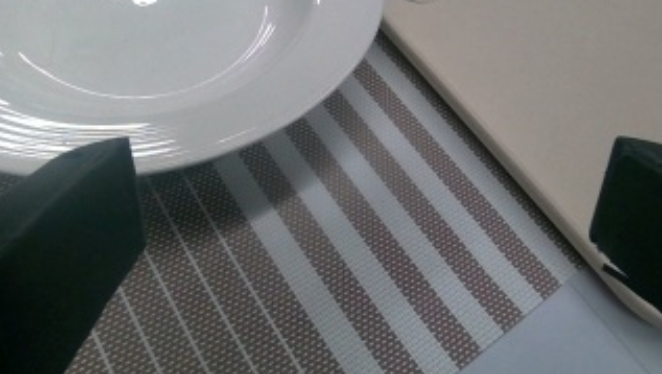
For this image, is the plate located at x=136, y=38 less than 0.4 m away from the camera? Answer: Yes
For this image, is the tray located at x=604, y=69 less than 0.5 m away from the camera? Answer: Yes
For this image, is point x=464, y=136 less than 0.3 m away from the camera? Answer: Yes
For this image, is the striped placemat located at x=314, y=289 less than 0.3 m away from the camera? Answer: Yes
